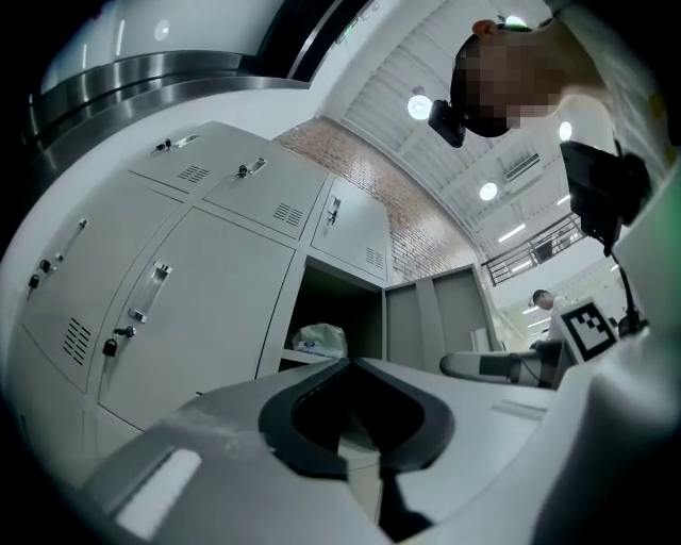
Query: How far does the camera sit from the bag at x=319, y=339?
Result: 40.1 cm
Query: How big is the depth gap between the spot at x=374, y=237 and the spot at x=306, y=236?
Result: 15.6 cm
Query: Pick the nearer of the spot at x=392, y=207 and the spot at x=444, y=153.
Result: The spot at x=392, y=207
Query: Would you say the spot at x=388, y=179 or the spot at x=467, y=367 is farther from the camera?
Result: The spot at x=388, y=179
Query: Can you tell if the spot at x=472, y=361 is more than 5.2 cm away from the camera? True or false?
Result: True
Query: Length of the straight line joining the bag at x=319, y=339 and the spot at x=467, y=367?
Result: 33.8 cm
